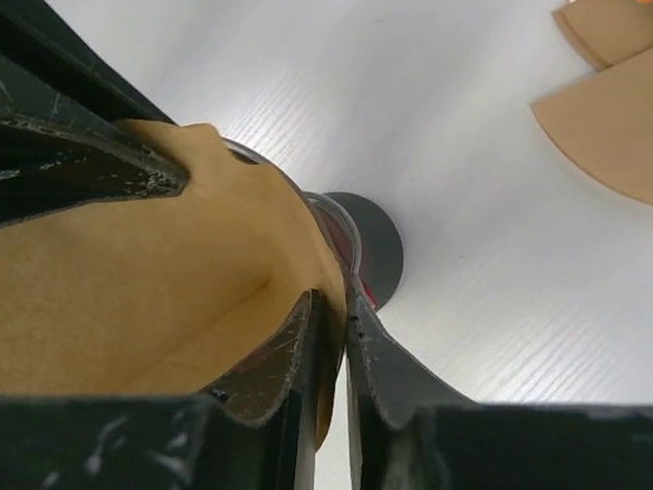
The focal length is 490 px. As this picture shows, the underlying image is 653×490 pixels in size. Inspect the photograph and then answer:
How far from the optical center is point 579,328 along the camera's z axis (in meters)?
0.31

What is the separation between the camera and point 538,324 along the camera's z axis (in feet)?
1.03

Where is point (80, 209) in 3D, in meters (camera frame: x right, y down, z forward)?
(-0.076, -0.011, 0.155)

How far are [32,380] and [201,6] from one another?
12.27 inches

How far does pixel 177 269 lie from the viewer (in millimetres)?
178

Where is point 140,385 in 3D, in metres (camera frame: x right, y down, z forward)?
(-0.063, 0.047, 0.169)

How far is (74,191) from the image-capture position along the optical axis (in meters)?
0.14

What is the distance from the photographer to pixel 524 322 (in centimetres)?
31.5

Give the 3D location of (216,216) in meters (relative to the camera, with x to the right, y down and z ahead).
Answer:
(-0.037, -0.010, 0.168)

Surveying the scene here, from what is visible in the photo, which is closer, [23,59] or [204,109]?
[23,59]

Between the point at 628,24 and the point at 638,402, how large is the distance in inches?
9.14

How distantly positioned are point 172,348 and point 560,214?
0.25 m

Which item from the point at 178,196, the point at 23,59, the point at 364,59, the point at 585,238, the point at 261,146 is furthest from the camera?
the point at 261,146

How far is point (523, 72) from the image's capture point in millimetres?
310

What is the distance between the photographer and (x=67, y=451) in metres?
0.03

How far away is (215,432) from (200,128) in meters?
0.11

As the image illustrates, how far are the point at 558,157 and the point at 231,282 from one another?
8.97 inches

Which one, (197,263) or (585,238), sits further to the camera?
(585,238)

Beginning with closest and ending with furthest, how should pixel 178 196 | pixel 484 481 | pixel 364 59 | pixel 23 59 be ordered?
pixel 484 481 → pixel 23 59 → pixel 178 196 → pixel 364 59

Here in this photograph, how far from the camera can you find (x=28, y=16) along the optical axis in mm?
111

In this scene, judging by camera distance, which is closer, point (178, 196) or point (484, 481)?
point (484, 481)

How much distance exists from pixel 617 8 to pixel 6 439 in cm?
35.6

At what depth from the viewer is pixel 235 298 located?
0.20 meters
